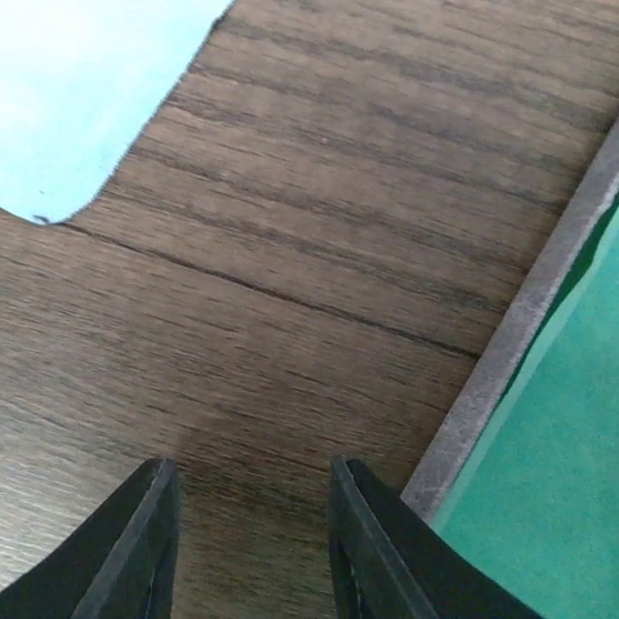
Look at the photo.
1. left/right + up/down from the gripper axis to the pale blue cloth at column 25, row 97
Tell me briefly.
Approximately 2.0 in left and 2.7 in up.
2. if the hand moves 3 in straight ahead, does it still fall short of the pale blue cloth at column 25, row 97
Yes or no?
no
